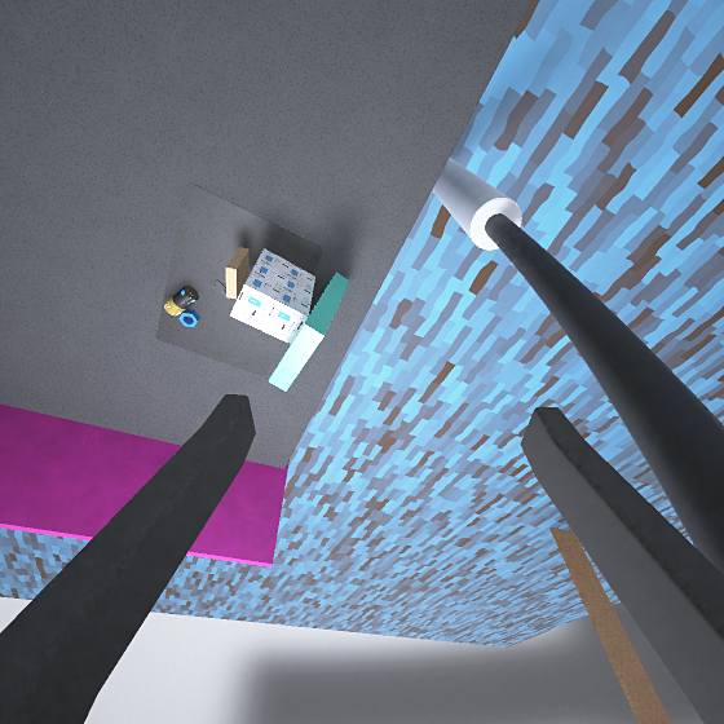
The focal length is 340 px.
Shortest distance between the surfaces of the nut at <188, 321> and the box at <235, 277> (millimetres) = 133mm
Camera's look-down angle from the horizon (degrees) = 52 deg
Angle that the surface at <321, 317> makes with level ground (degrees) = 90 deg
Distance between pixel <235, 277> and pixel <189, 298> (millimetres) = 151mm
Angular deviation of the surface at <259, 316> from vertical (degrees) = 90 deg
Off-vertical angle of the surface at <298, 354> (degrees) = 79 deg
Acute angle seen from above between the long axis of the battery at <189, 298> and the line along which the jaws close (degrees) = 36 deg
